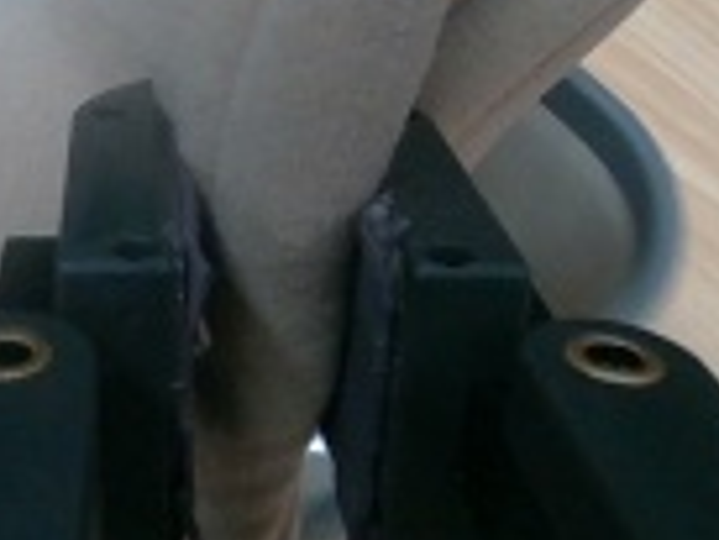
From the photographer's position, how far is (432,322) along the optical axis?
79 mm

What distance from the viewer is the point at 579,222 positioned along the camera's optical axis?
230 millimetres

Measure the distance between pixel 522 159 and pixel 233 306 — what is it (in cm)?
15.5

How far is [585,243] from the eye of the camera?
9.07 inches

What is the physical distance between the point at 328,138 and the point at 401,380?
0.059ft

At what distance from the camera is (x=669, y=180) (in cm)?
21.4

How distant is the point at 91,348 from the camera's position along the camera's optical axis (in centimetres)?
7.0

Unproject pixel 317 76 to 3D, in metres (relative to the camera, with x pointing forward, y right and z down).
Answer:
(0.082, -0.003, -0.014)

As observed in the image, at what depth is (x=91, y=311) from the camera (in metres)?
0.073

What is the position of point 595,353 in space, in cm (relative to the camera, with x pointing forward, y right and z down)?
(7.7, 1.4, 0.5)

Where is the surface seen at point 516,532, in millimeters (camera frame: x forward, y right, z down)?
(79, 9, 16)

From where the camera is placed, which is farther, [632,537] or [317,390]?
[317,390]

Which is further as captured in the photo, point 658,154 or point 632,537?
point 658,154

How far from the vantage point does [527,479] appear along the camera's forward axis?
0.074m

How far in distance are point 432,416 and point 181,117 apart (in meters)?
0.030

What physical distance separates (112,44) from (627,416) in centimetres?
5.3

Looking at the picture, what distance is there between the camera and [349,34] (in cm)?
8.0

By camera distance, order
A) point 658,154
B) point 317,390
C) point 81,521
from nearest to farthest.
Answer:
1. point 81,521
2. point 317,390
3. point 658,154

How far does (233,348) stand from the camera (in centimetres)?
9.4

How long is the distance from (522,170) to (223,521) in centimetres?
15.5

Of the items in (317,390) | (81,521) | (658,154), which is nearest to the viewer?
(81,521)

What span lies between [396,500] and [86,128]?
0.118 ft

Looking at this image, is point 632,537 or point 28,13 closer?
point 632,537
